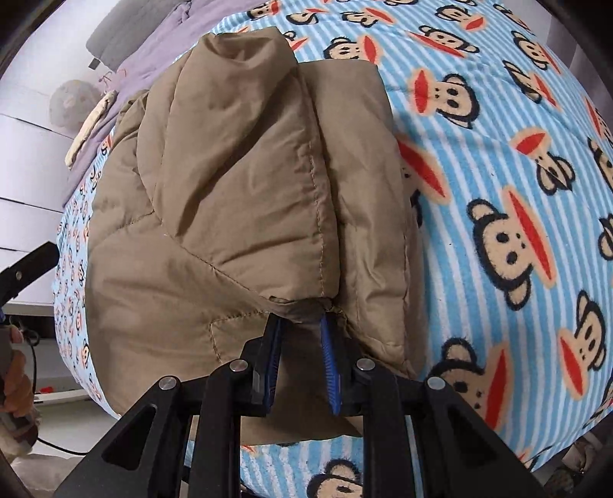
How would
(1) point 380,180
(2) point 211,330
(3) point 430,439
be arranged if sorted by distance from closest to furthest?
(3) point 430,439, (1) point 380,180, (2) point 211,330

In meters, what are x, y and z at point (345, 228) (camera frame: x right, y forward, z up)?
(0.021, 0.109, 0.016)

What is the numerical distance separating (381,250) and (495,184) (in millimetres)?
131

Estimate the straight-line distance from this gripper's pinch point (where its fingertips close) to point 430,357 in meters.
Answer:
0.093

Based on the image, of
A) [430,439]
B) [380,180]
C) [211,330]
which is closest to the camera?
[430,439]

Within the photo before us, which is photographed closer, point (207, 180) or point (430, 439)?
point (430, 439)

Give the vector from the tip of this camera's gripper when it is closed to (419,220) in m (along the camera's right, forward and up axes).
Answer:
(0.084, 0.024, 0.066)

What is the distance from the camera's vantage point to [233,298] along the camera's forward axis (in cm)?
12.2

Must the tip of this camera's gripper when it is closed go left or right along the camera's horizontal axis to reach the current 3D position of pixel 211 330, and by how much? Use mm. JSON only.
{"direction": "left", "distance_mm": 54}

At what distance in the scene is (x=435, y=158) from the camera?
15.0 centimetres

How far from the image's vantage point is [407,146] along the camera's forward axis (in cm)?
16.1

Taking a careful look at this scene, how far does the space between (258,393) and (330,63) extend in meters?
0.172

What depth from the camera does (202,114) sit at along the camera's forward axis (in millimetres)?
96

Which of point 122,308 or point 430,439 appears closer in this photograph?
point 430,439

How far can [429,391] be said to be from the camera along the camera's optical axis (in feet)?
0.199

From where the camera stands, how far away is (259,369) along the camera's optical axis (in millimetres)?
76

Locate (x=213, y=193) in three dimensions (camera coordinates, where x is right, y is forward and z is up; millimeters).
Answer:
(-42, 105, 33)

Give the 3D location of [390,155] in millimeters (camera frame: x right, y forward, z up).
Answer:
(43, 98, 50)

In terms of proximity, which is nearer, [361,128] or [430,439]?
[430,439]

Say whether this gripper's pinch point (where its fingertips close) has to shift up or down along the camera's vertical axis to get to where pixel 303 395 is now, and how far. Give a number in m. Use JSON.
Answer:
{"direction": "down", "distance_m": 0.036}

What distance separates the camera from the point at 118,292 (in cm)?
13.1

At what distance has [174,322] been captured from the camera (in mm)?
128

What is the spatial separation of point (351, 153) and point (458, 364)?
0.151 metres

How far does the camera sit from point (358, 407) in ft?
0.212

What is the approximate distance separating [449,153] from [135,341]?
0.276 meters

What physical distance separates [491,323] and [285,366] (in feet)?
0.461

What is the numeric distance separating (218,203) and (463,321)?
166 millimetres
